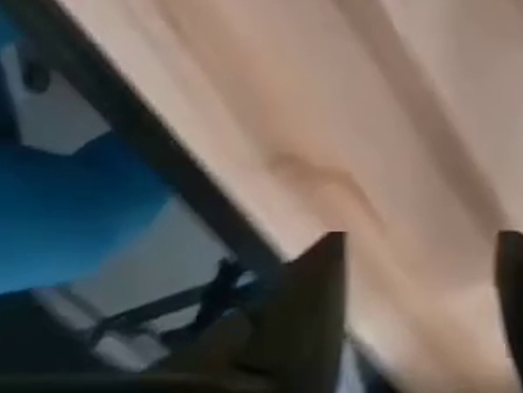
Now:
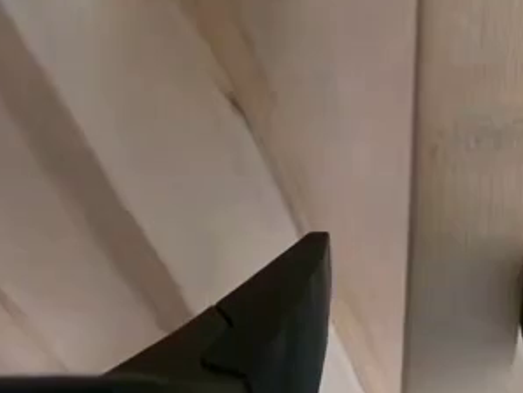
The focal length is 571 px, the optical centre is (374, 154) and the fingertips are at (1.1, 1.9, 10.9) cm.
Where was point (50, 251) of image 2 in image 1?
[408, 177]
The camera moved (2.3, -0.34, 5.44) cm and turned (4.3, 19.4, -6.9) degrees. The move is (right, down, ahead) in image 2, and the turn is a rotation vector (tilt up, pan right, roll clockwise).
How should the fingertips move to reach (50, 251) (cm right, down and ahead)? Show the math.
In image 1: (408, 177)
Lens distortion: small
Corrected for the turn = (408, 177) rotated by (-4.3, -19.4, 6.9) degrees = (204, 214)
Shift in x = 204 − 50 = 154 px
Pixels from centre = 204 − 374 = -170 px
Depth = (focal length × move right − pixels from centre × move ahead) / shift = (571 × 2.3 − (-170) × 5.44) / 154 = (1313.3 − (-924.8)) / 154 = 2238.1 / 154 = 14.5 cm
Right of the camera = (x − centre x) × depth / focal length = (50 − 374) × 14.5 / 571 = -8.2 cm
Down from the camera = (y − centre y) × depth / focal length = (251 − 154) × 14.5 / 571 = 2.5 cm
From the fingertips = (right, down, depth) − fingertips = (-8.2, 2.5, 14.5) − (1.1, 1.9, 10.9) = (-9.3, 0.6, 3.6) cm
Between the fingers? no
